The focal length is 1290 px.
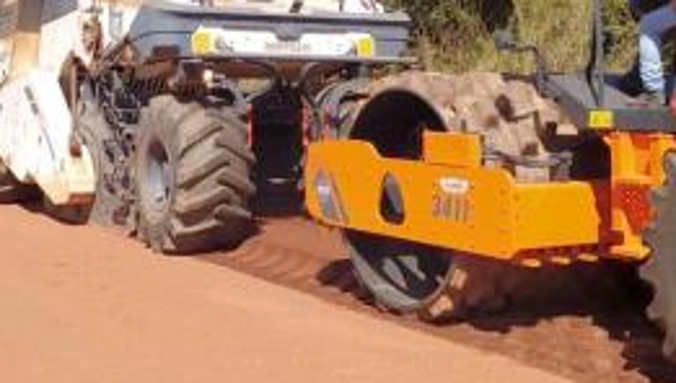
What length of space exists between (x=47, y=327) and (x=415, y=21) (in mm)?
11731

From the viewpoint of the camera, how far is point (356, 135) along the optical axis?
7.19 meters

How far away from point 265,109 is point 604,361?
17.1 ft

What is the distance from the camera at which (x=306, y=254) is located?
8828mm

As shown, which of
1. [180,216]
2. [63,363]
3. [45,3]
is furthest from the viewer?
[45,3]

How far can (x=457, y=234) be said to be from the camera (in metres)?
6.17

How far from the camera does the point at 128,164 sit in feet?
34.2

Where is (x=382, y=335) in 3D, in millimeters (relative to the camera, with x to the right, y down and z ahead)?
(214, 704, 6395)

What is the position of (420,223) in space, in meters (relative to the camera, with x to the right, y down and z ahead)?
(0.41, 0.16, 6.45)

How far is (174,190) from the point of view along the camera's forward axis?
914 centimetres

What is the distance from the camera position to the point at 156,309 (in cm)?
713

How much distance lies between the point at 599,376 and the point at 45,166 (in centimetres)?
672

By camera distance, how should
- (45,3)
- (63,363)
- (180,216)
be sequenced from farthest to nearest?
1. (45,3)
2. (180,216)
3. (63,363)

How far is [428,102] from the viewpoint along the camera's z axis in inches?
255

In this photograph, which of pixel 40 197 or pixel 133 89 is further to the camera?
pixel 40 197

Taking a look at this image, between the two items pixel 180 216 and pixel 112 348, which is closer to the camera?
pixel 112 348

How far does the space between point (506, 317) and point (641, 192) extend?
48.3 inches

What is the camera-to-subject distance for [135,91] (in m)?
10.4

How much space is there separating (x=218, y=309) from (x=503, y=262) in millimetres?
1644

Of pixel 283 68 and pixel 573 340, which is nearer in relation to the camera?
pixel 573 340

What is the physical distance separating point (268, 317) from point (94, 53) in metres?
4.44

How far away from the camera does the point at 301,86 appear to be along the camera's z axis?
10.3 metres

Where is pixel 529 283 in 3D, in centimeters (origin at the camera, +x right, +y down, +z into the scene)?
(97, 46, 660)
